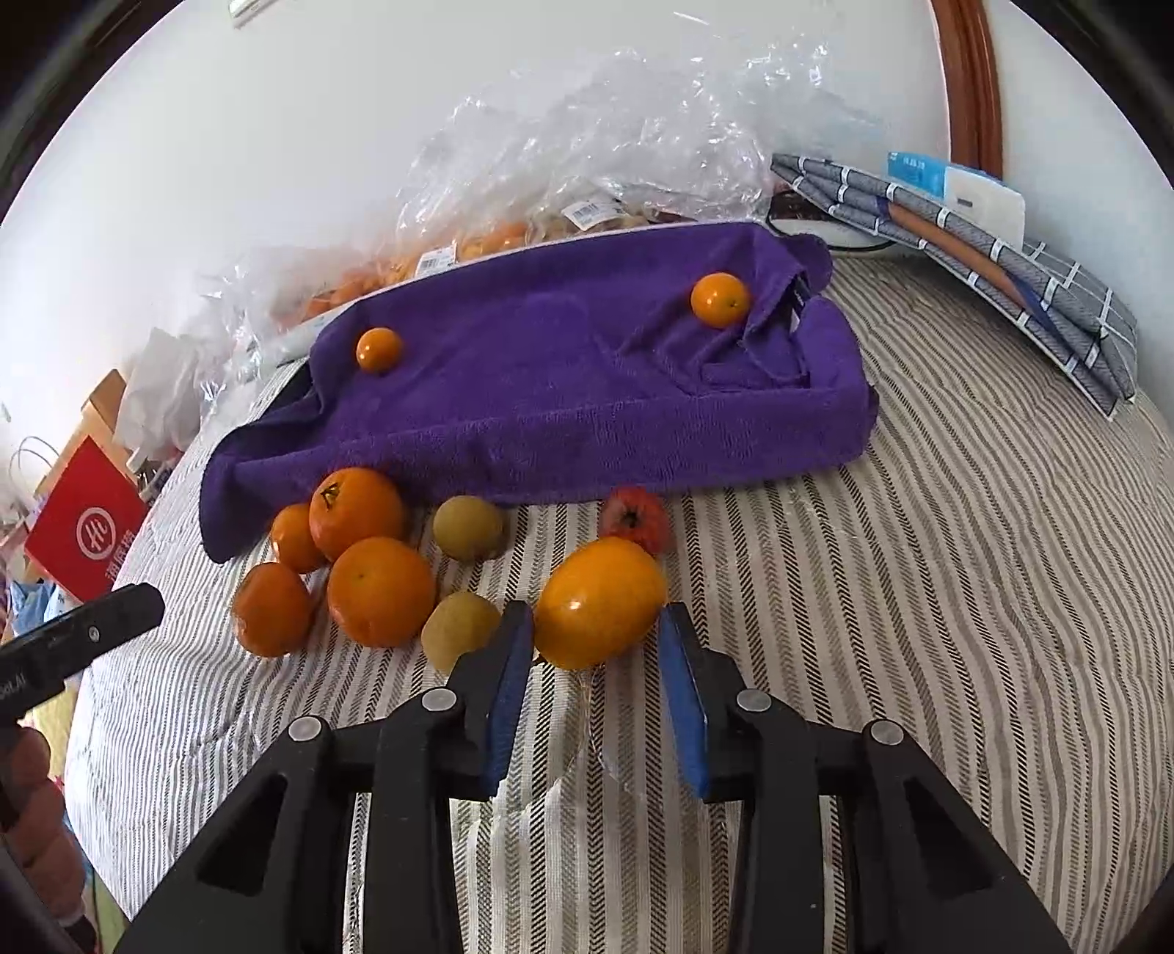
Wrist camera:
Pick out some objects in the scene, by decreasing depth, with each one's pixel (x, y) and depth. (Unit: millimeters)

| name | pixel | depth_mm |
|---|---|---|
| orange citrus fruit | [390, 272] | 408 |
| orange citrus fruit | [508, 235] | 364 |
| clear plastic bag | [640, 141] | 308 |
| orange citrus fruit | [378, 350] | 268 |
| purple towel | [577, 370] | 224 |
| orange citrus fruit | [720, 300] | 205 |
| orange citrus fruit | [291, 539] | 165 |
| brown kiwi fruit | [466, 528] | 157 |
| orange citrus fruit | [351, 505] | 156 |
| orange citrus fruit | [272, 607] | 147 |
| red apple | [635, 514] | 144 |
| orange citrus fruit | [381, 591] | 134 |
| brown kiwi fruit | [463, 622] | 125 |
| orange citrus fruit | [602, 600] | 110 |

